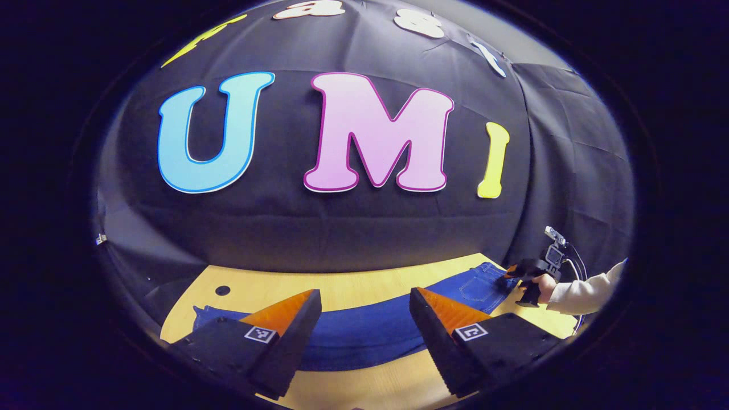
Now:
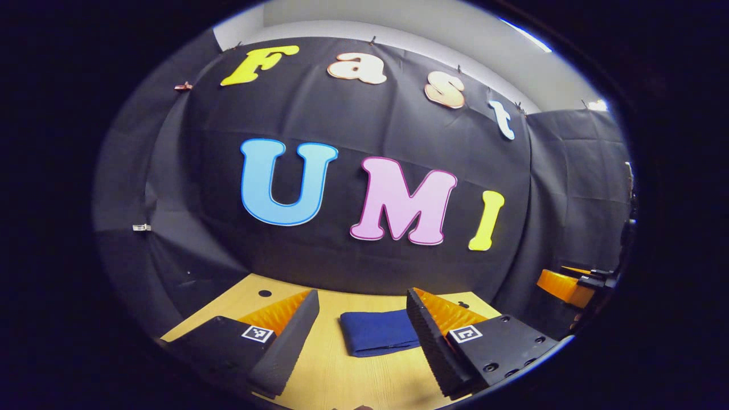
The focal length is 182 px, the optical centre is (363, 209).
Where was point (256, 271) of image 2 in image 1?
[213, 262]
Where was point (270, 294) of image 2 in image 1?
[229, 290]
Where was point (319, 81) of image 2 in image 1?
[261, 25]
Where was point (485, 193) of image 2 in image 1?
[489, 125]
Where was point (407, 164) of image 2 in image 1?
[381, 81]
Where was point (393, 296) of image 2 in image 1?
[387, 271]
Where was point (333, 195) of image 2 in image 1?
[271, 132]
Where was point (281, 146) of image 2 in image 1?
[200, 90]
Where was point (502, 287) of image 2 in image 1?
[513, 245]
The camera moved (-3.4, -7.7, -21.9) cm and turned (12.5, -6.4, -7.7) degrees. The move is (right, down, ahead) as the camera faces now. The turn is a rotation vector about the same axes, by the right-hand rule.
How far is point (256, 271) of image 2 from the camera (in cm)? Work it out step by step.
Same point in image 1: (213, 262)
Lens distortion: too large to triangulate
Depth by eye ≈ 66.8 cm
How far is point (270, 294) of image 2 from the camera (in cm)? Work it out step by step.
Same point in image 1: (229, 290)
Lens distortion: too large to triangulate
Depth by eye ≈ 58.7 cm
